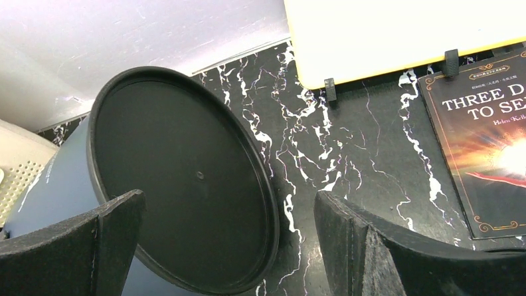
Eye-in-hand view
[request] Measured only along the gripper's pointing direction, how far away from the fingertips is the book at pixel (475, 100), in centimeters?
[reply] around 19.0 cm
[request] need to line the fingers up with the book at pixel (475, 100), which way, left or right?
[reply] right
